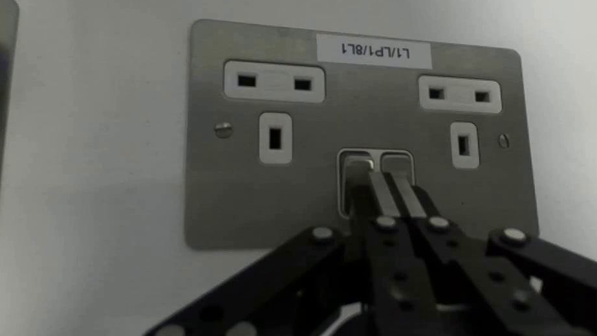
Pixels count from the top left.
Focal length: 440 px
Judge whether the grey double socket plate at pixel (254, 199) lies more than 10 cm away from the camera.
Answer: Yes
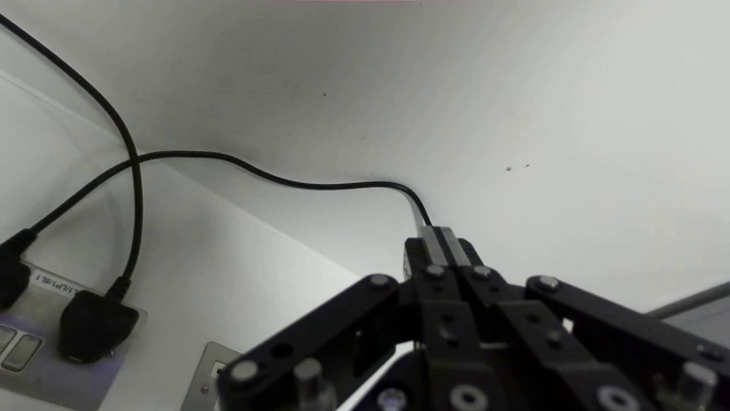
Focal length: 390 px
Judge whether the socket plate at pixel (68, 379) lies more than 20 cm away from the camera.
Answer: Yes
